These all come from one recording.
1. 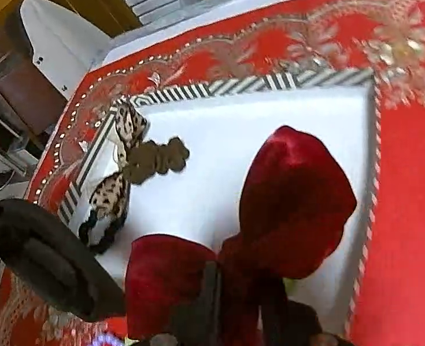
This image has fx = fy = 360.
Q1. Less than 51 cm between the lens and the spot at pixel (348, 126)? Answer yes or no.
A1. yes

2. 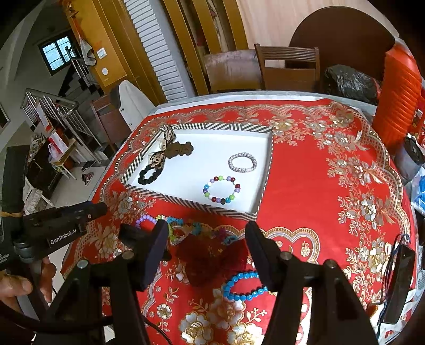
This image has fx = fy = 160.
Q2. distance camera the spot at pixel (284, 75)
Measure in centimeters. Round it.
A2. Around 71 cm.

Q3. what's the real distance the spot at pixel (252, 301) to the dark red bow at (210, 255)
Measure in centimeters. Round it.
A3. My estimate is 10 cm.

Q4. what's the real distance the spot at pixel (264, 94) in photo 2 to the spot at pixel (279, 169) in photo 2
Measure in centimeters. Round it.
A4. They're about 38 cm apart.

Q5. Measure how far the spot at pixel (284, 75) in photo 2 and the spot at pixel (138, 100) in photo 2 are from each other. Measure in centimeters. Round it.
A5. The distance is about 92 cm.

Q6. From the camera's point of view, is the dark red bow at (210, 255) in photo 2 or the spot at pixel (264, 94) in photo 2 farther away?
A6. Looks like the spot at pixel (264, 94) in photo 2.

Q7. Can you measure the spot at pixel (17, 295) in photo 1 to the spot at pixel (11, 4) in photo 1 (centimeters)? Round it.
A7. Approximately 113 cm.

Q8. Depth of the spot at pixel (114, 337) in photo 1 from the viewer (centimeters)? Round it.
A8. Close to 29 cm.

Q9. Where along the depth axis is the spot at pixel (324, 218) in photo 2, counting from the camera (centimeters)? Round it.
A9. Looks like 22 cm.

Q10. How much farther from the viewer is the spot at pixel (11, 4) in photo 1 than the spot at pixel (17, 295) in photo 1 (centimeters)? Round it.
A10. My estimate is 65 cm.

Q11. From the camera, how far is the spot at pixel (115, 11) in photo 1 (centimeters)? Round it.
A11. 116 cm.

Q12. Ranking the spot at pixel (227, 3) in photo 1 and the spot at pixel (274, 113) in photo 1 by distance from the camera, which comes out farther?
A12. That would be the spot at pixel (227, 3) in photo 1.

